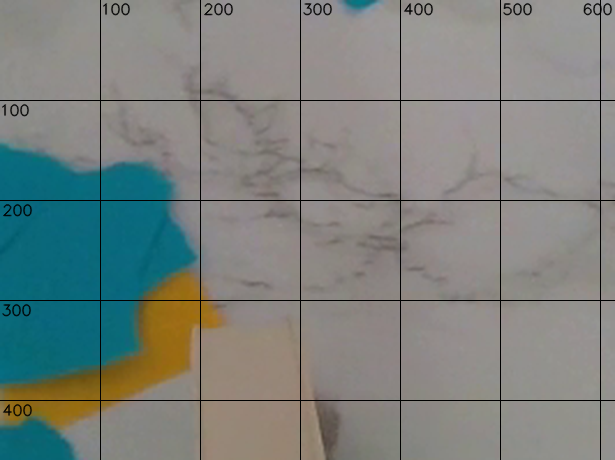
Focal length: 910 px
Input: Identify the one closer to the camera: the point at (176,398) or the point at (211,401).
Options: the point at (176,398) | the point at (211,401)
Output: the point at (211,401)
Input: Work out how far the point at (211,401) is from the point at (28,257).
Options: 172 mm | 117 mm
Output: 172 mm
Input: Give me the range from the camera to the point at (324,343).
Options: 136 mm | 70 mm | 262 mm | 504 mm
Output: 262 mm
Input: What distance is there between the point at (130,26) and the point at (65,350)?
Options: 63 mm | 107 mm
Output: 107 mm
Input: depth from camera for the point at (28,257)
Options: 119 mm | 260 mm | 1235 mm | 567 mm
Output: 260 mm
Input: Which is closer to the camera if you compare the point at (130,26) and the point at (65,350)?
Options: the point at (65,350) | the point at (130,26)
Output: the point at (65,350)
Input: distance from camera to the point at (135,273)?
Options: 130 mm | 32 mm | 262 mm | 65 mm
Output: 262 mm
